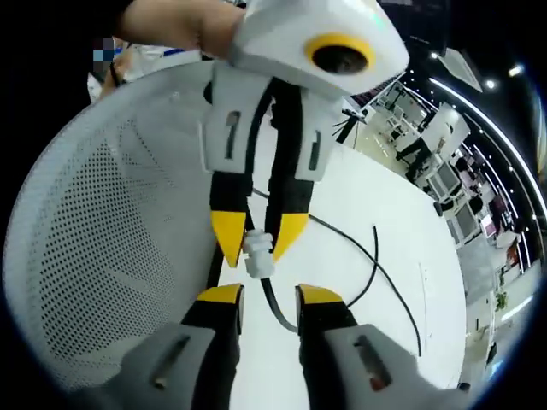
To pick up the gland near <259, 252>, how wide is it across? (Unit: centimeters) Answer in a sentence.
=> The real-world width of the gland near <259, 252> is close to 1.6 centimeters.
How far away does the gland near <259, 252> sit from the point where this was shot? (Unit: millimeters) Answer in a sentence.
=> Looking through the camera, the gland near <259, 252> is about 106 millimeters away.
